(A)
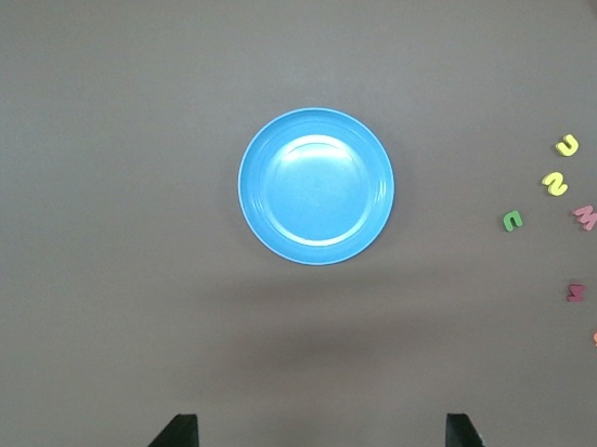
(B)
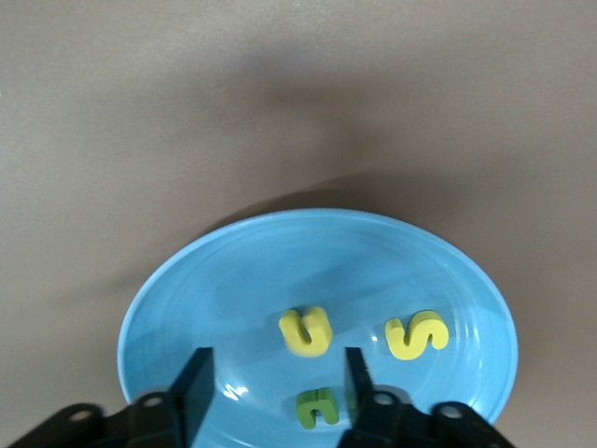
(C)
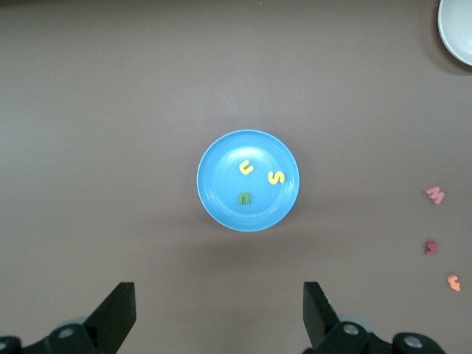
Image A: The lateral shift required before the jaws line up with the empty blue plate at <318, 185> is 3 centimetres to the left.
